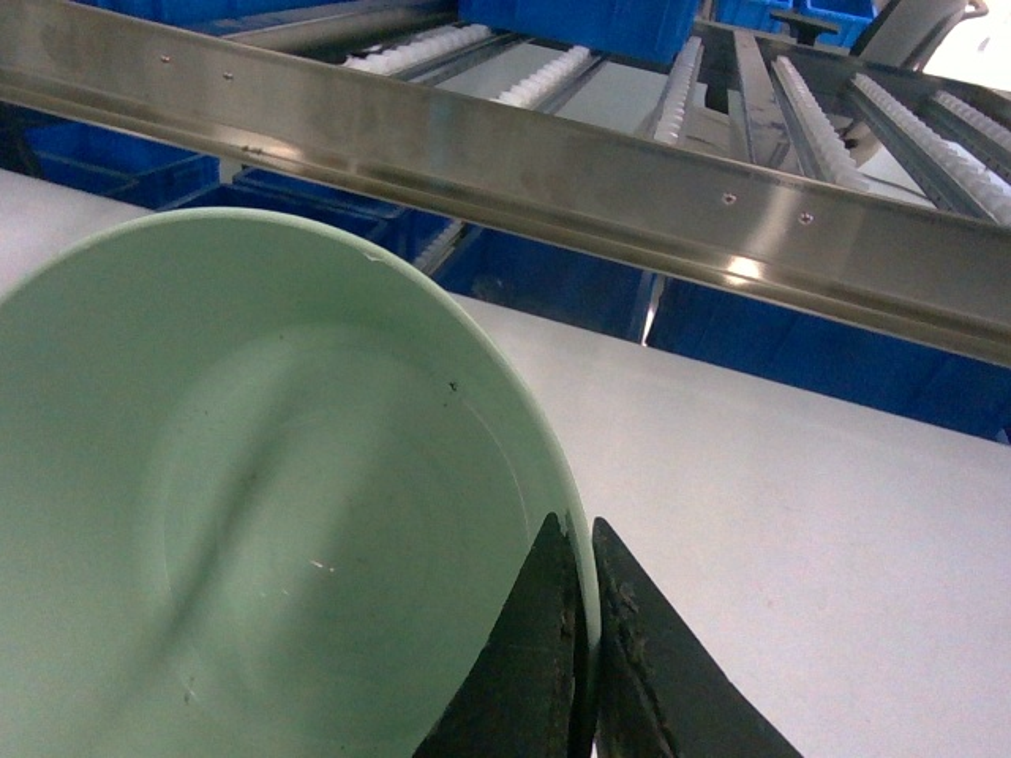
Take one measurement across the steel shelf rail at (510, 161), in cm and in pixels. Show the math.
Physical span ≈ 9.8 cm
Endpoints: (494, 226), (524, 110)
Span in pixels = sqrt((524 - 494)^2 + (226 - 110)^2) = 120 px
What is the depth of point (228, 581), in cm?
13.9
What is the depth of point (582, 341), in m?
0.580
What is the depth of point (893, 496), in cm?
50.2
